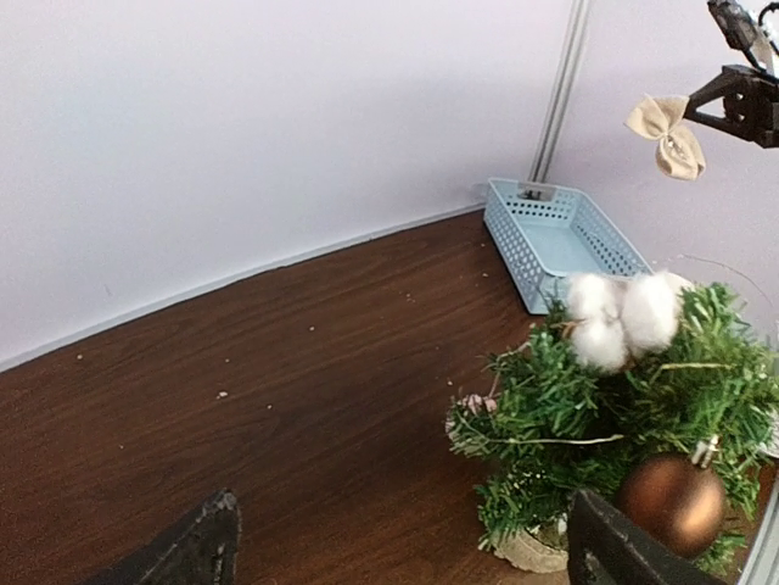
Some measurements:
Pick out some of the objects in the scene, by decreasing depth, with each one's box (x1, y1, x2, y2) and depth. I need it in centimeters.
1. light blue plastic basket: [484, 179, 652, 314]; 73.9 cm
2. white cotton flower: [566, 273, 622, 323]; 21.6 cm
3. white cotton flower: [571, 319, 628, 373]; 20.0 cm
4. white cotton flower: [621, 273, 686, 357]; 18.7 cm
5. small green christmas tree: [448, 284, 779, 573]; 18.3 cm
6. brown ball ornament: [616, 453, 727, 558]; 11.1 cm

